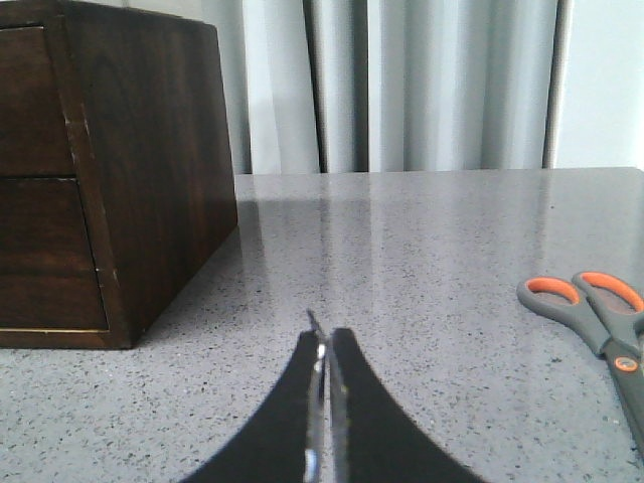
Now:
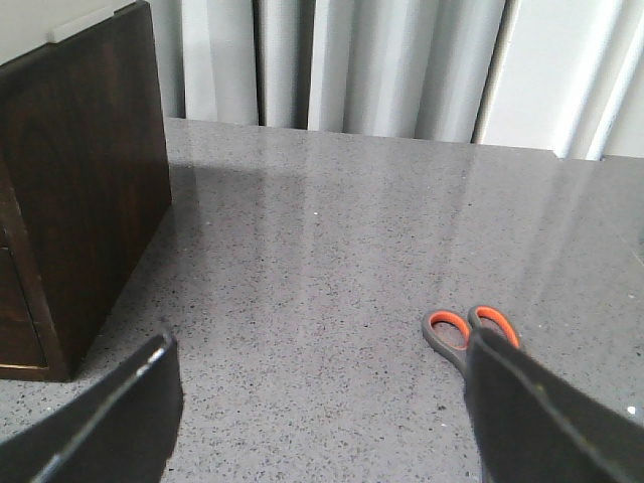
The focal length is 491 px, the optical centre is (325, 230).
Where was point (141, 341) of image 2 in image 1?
[206, 317]
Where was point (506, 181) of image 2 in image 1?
[589, 189]
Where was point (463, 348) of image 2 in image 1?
[572, 304]
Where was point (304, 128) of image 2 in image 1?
[366, 171]
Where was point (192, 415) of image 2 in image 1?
[260, 371]
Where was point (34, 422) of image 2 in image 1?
[90, 380]
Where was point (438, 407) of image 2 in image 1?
[552, 359]
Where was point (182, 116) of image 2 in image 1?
[248, 172]
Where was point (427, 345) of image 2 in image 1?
[527, 310]
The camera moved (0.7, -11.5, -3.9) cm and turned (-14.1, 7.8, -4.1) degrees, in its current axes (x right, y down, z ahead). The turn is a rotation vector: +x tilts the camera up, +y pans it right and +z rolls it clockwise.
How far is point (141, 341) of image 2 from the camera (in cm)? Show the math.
In image 1: (206, 317)
Lens distortion: small
With the camera's turn undone = (206, 317) rotated by (14.1, -7.8, 4.1) degrees = (132, 185)
Parallax in y = 185 - 341 = -156 px
Pixels from centre = 185 - 230 = -45 px
Depth = (focal length × move down - pixels from centre × move ahead) / parallax = (491 × (-11.5) - (-45) × (-3.9)) / (-156) = (-5646.5 - 175.5) / (-156) = -5822 / (-156) = 37.3 cm
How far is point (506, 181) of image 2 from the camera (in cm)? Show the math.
In image 1: (589, 189)
Lens distortion: small
With the camera's turn undone = (589, 189) rotated by (14.1, -7.8, 4.1) degrees = (524, 86)
Parallax in y = 86 - 181 = -95 px
Pixels from centre = 86 - 230 = -144 px
Depth = (focal length × move down - pixels from centre × move ahead) / parallax = (491 × (-11.5) - (-144) × (-3.9)) / (-95) = (-5646.5 - 561.6) / (-95) = -6208.1 / (-95) = 65.3 cm
